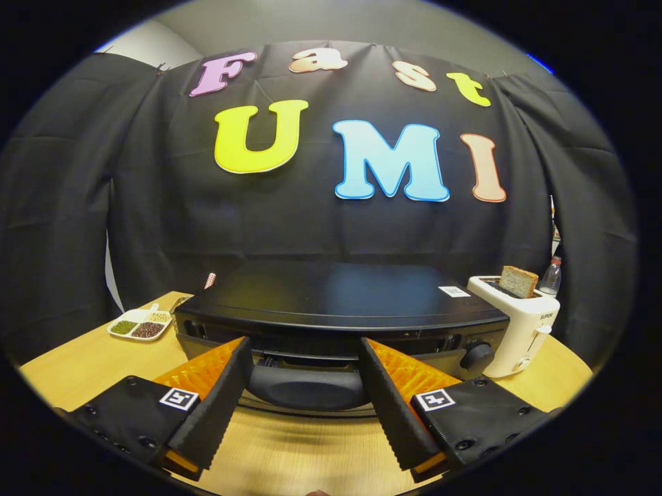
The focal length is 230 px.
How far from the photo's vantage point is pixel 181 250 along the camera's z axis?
639 millimetres

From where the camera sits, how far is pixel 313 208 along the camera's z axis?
2.087ft

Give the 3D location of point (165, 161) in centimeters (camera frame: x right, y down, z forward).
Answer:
(-59.3, -37.8, 60.8)

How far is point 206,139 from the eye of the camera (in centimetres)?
60.9

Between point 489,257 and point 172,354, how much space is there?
947 millimetres

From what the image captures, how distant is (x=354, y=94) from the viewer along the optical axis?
0.607 metres

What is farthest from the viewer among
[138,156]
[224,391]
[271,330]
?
[138,156]

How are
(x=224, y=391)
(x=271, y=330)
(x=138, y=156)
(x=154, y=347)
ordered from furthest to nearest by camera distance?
1. (x=138, y=156)
2. (x=154, y=347)
3. (x=271, y=330)
4. (x=224, y=391)

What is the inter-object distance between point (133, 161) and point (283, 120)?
658 millimetres

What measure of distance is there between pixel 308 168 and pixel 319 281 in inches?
18.92

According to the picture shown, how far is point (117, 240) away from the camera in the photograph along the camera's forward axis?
0.609 m

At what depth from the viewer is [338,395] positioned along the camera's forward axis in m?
0.108

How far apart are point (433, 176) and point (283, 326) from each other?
0.680 metres

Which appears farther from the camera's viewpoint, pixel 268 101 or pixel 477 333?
pixel 268 101

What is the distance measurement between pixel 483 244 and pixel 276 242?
0.688 metres

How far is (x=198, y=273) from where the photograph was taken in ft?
2.126

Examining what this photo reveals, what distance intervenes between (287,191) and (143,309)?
55.5 cm

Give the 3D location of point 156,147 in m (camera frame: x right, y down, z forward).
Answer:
(-0.663, -0.467, 0.600)

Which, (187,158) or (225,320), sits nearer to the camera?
(225,320)

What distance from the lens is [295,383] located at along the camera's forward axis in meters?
0.110

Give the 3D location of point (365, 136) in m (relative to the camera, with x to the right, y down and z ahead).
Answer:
(0.112, -0.395, 0.618)

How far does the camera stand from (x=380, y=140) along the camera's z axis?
2.029ft
